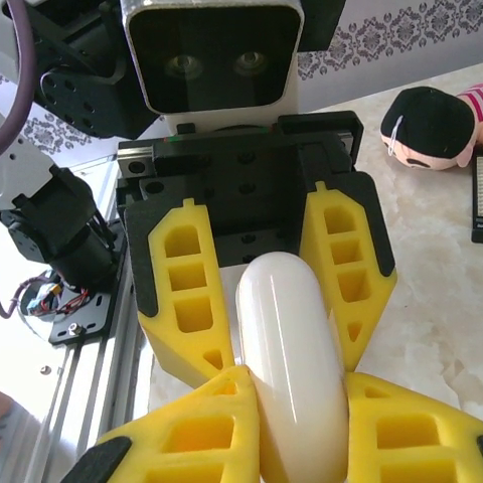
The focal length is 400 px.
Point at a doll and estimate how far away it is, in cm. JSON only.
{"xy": [433, 128], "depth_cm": 43.7}
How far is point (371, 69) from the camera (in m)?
0.704
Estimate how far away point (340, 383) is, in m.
0.082
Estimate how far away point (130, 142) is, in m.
0.147
